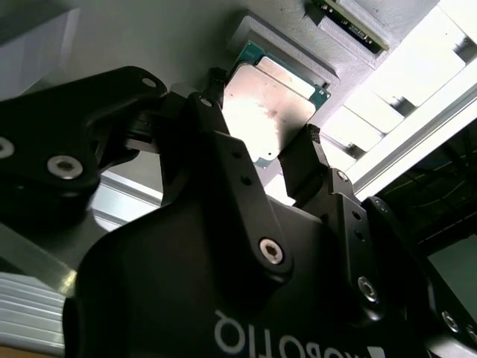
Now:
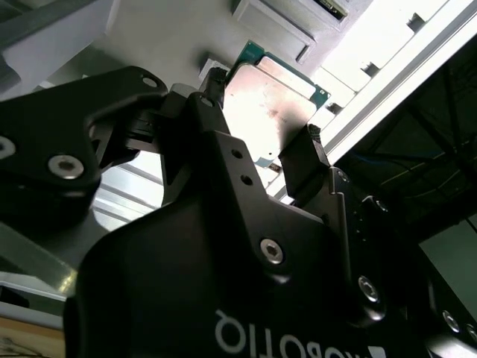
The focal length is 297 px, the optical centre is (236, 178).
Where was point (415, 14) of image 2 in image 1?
[467, 39]
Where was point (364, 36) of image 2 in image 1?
[399, 68]
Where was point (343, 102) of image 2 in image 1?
[367, 145]
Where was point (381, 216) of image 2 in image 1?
on the gripper
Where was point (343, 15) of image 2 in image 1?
[381, 47]
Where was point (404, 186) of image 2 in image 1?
[408, 196]
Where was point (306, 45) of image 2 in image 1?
[326, 81]
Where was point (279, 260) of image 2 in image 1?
on the gripper
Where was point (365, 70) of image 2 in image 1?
[395, 106]
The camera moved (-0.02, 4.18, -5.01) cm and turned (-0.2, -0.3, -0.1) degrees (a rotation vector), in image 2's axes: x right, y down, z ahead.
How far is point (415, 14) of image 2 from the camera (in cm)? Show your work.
Same point in image 1: (467, 39)
Lens distortion: small
With the camera's turn undone = (467, 39) rotated by (0.2, 0.3, 0.1) degrees = (470, 38)
Parallax in x = 470 - 415 = 55 px
Pixels from centre = 470 - 236 = 234 px
Depth = (focal length * move right - pixels from centre * move ahead) / parallax = (297 * (-0.02) - 234 * (-5.01)) / 55 = (-5.94 - (-1172.34)) / 55 = 1166.4 / 55 = 21.2 cm
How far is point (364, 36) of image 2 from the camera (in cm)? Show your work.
Same point in image 1: (399, 68)
Lens distortion: small
With the camera's turn undone = (399, 68) rotated by (0.2, 0.3, 0.1) degrees = (401, 67)
Parallax in x = 401 - 364 = 37 px
Pixels from centre = 401 - 236 = 165 px
Depth = (focal length * move right - pixels from centre * move ahead) / parallax = (297 * (-0.02) - 165 * (-5.01)) / 37 = (-5.94 - (-826.65)) / 37 = 820.71 / 37 = 22.2 cm
